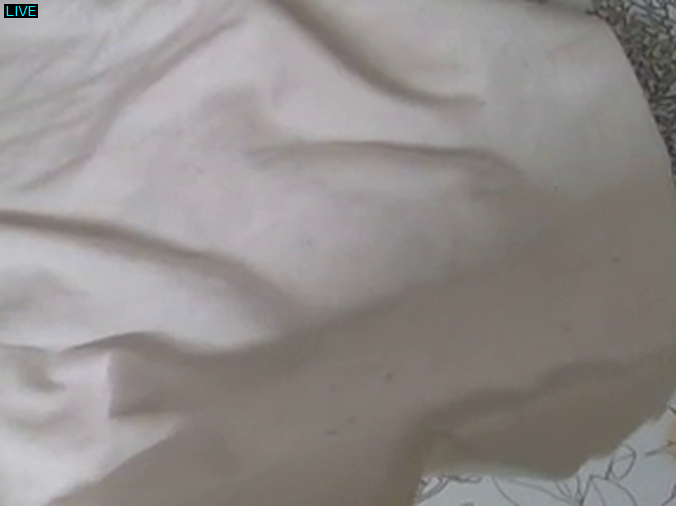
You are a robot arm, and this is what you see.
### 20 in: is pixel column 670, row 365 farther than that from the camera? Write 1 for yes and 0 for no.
0

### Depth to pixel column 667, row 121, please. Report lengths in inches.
11.9 in.

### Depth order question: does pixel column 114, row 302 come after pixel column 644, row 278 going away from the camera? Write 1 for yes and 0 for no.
1

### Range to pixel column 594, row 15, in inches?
12.8 in.

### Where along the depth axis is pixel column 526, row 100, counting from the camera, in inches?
12.5 in.

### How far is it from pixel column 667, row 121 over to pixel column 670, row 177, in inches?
0.9 in.

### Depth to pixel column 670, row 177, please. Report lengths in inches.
11.4 in.

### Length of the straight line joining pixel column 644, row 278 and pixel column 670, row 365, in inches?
1.0 in.

